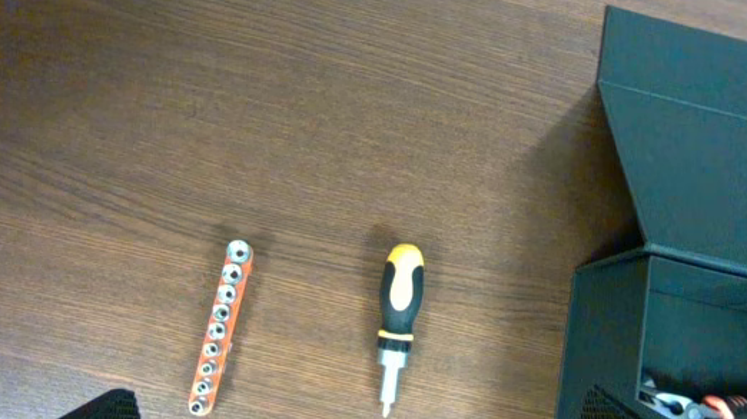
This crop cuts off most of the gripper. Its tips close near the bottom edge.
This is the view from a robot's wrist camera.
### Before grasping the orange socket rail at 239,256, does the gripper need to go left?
Yep

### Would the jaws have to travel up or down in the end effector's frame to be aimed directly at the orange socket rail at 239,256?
Down

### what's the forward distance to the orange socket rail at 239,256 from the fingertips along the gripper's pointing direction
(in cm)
21.8 cm

